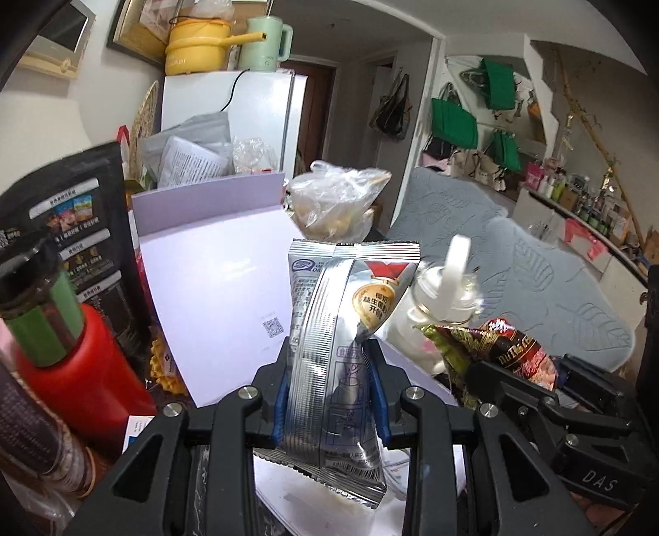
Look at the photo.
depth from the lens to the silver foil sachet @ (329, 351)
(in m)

About 0.091 m.

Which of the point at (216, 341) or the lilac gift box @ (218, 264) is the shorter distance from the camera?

The point at (216, 341).

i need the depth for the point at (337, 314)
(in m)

About 0.096 m.

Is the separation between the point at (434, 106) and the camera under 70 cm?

No.

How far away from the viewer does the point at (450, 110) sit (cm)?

About 135.6 cm.

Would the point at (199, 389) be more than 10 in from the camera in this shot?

No.

